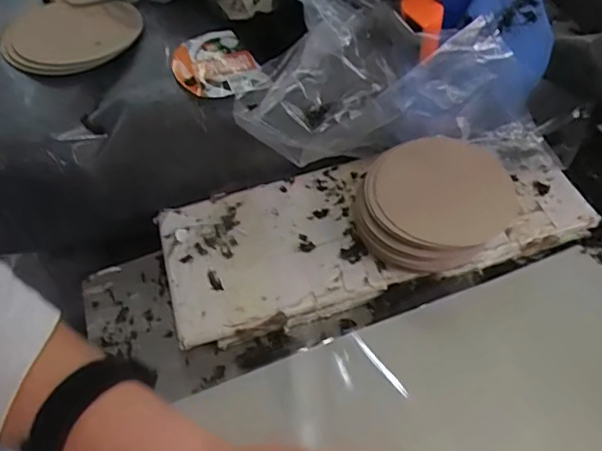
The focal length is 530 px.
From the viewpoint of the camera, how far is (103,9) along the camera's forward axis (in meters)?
0.709

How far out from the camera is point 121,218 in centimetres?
63.3

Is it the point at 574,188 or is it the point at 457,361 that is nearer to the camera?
the point at 457,361

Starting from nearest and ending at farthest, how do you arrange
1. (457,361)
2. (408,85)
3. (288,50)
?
1. (457,361)
2. (408,85)
3. (288,50)

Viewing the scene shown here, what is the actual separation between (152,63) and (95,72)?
85 millimetres

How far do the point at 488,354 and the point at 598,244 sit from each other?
18.6 cm

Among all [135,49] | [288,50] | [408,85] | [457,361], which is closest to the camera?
[457,361]

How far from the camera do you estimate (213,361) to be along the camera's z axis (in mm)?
520

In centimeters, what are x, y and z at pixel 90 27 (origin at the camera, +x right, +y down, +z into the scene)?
(-28.9, -27.1, 72.7)

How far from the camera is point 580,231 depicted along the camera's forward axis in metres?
0.562

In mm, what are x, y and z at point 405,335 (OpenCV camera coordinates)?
(98, 102, 494)

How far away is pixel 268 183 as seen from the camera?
24.50 inches

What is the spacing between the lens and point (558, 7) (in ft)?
2.185

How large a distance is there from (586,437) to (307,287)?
273mm

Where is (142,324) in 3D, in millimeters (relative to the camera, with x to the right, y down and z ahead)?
(-163, 101, 545)

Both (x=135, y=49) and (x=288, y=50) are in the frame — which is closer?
(x=288, y=50)

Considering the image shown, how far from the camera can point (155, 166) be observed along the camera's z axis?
23.33 inches

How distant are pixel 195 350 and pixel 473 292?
0.278 metres

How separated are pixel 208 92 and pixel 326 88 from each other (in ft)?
0.419

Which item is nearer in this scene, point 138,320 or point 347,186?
point 138,320

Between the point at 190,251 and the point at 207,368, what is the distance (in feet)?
0.411

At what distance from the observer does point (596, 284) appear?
0.516 metres

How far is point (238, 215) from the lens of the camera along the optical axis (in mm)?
594
